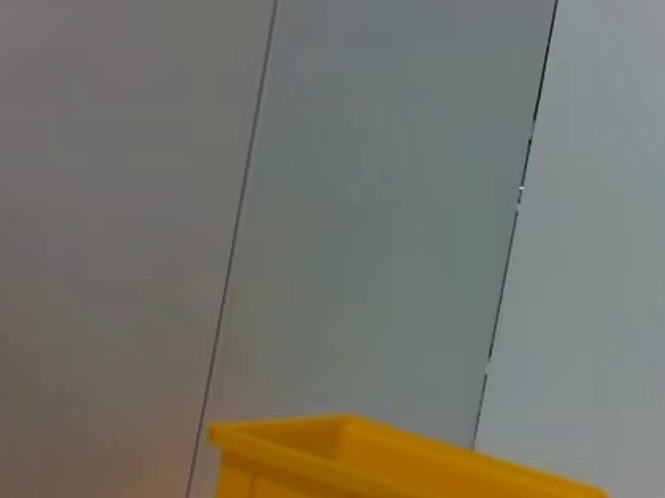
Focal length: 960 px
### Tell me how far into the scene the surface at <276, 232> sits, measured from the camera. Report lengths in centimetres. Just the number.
65.5

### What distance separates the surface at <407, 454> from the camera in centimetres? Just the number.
61.3

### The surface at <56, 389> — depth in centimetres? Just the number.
52.4

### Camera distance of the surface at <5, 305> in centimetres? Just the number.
49.2

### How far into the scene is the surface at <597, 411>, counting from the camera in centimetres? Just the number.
92.2

